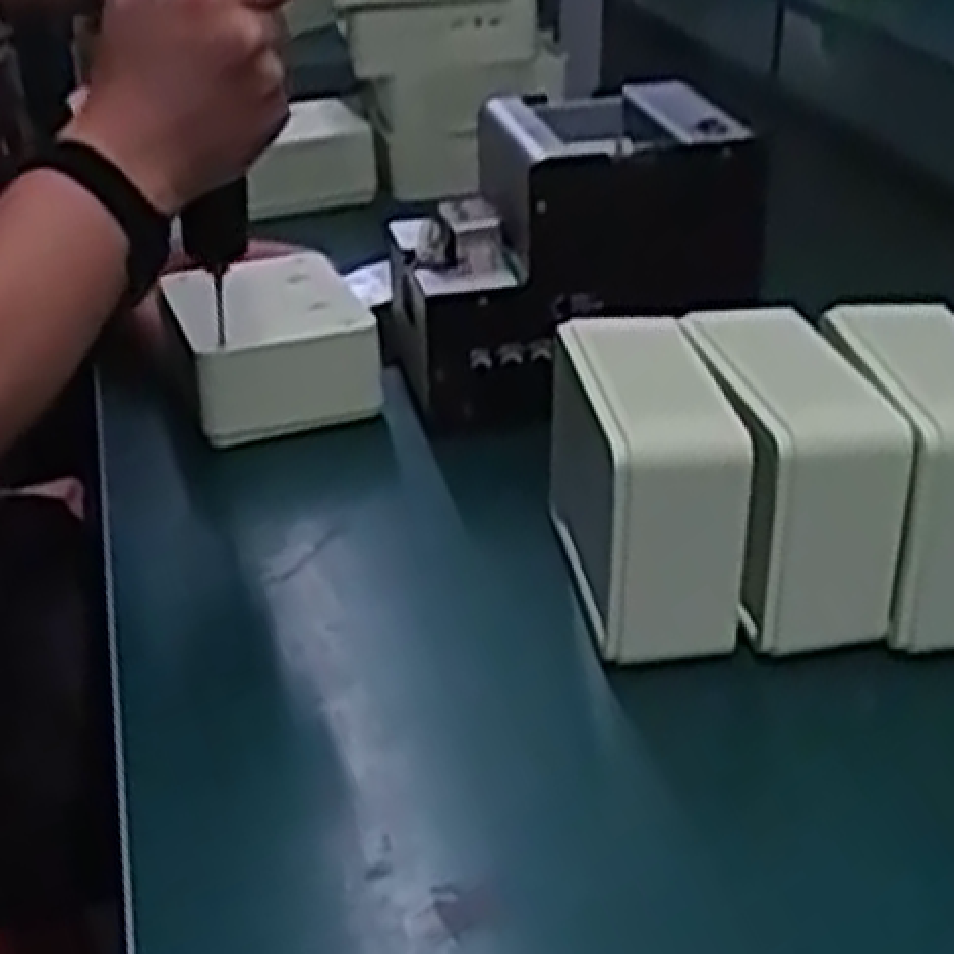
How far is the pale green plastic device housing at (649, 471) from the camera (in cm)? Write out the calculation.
Endpoints: (649, 318), (649, 663)
Actual span ≈ 15.2 cm
Apparent span = 663 - 318 = 345 px
Focal length ≈ 1560 px
Distance from the camera = focal length * actual span / apparent span = 1560 * 15.2 / 345 = 68.7 cm
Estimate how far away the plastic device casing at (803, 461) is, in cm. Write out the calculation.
Endpoints: (782, 307), (850, 645)
Actual span ≈ 15.1 cm
Apparent span = sqrt((850 - 782)^2 + (645 - 307)^2) = 345 px
Distance from the camera = focal length * actual span / apparent span = 1560 * 15.1 / 345 = 68.3 cm
